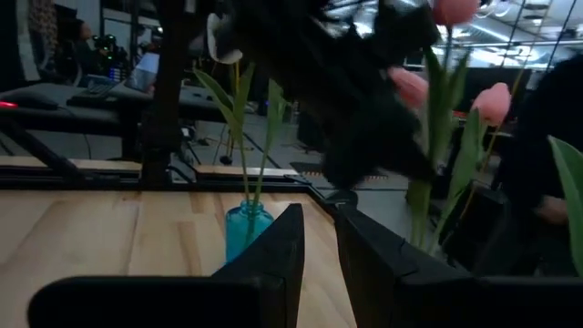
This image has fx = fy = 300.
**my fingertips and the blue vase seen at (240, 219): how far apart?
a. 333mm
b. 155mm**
a.

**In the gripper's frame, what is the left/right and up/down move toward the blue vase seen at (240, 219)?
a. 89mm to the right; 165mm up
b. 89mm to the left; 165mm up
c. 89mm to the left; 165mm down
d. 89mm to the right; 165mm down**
c.

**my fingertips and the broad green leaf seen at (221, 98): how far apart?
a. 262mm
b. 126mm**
a.

